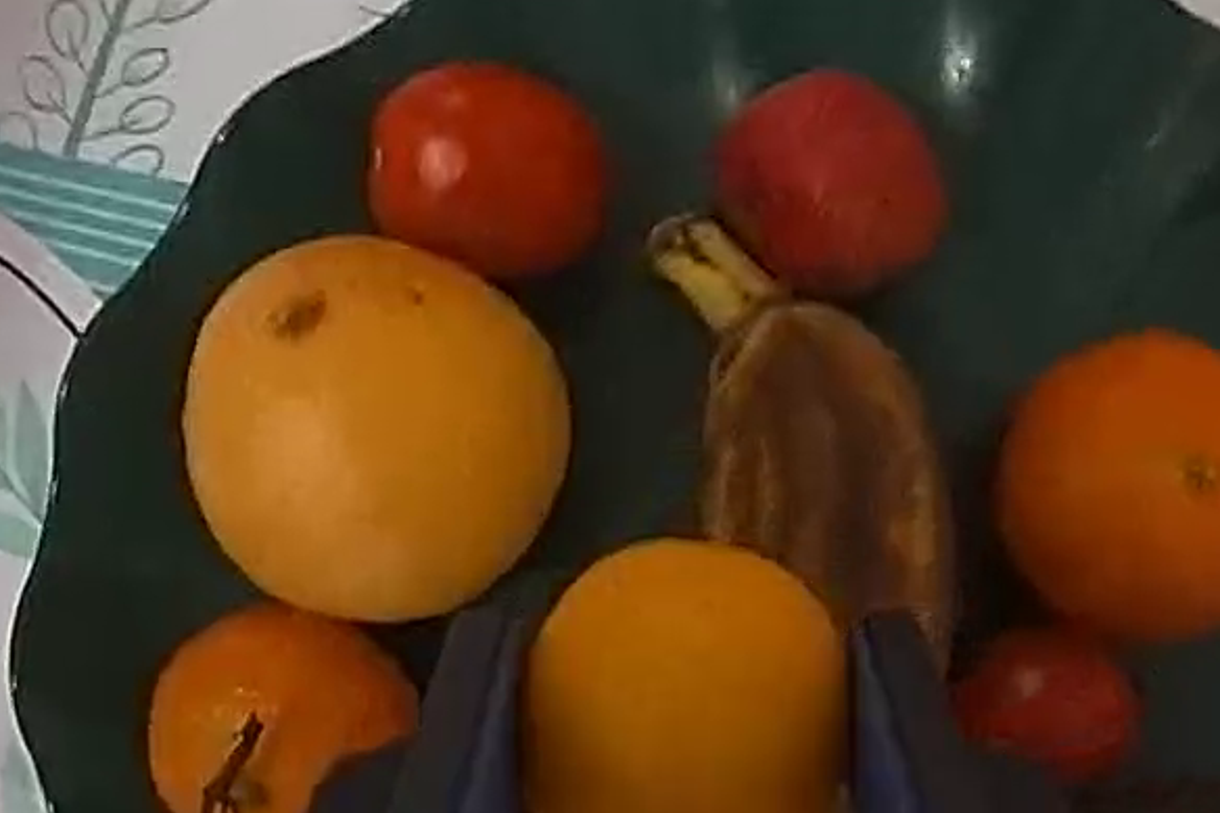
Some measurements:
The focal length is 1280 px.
Q1. Does the big yellow fruit at (368, 421) fit in 23 millimeters of space side to side? Format: JSON
A1. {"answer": false}

Q2. Give me the range from the camera to the small orange fruit at (1147, 496). Use millimeters. Format: JSON
A2. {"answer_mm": 164}

Q3. Compare the depth of the dark green scalloped plate at (1147, 166) and the big yellow fruit at (368, 421); which is closer to the camera? Format: JSON
A3. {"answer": "big yellow fruit"}

